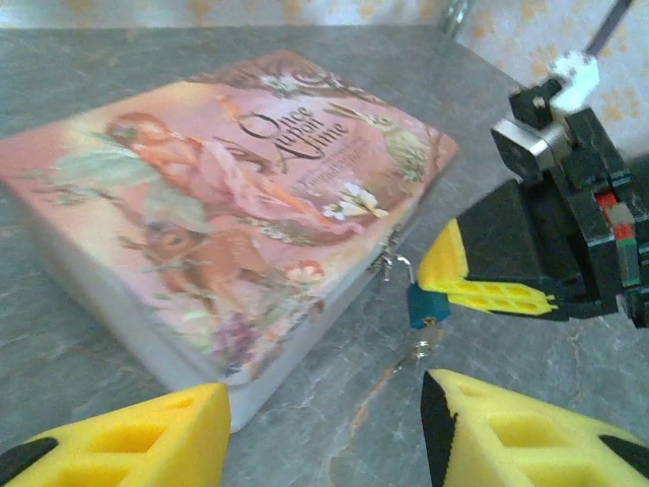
The range from the camera to the small blue padlock at 428,304 is 217 millimetres.
The range from the camera to the pink picture tin at 223,204 is 201 millimetres.
The range from the camera to the point at 451,194 is 401 millimetres.
The range from the camera to the silvery key at 426,340 is 276 millimetres.
The range from the camera to the point at 132,455 is 61 millimetres.
The range from the camera to the point at 521,335 is 298 millimetres.
The point at 381,233 appears at a camera distance of 215 millimetres.
